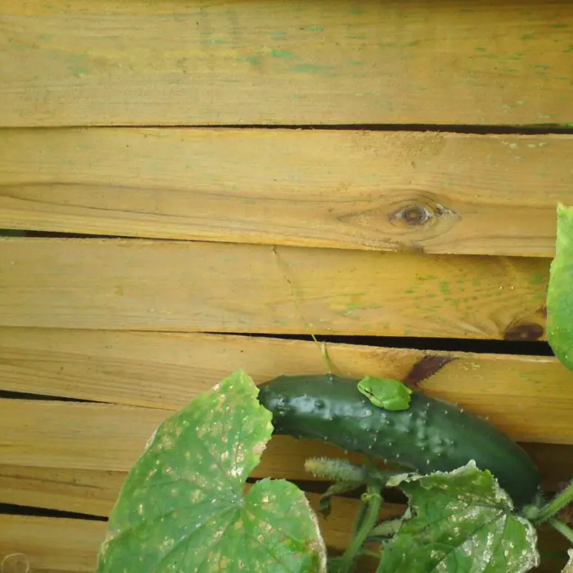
### Is the wood knot at (419, 214) less than 440 millimeters from the camera?
no

### Looking at this photo, what's the depth of the green cucumber at (398, 430)? A rough figure will do.
Roughly 702 millimeters.

### Can you tell how far the small green frog at (385, 393) is from the camera? A rough figure will do.
Maybe 702 millimeters.

### how far is the small green frog at (385, 393) from the green cucumber at (398, 430) in real life
A rough figure will do.
My estimate is 26 millimeters.

### Estimate the real-world distance between point (329, 190) and the wood knot at (419, 214). A rough figure will do.
The distance is about 60 millimeters.

### What's the range from the camera to point (357, 198)? A rough figure will do.
Estimated at 682 millimeters.

### What is the depth value of point (477, 402)? A rough figure will do.
It's roughly 741 millimeters from the lens.

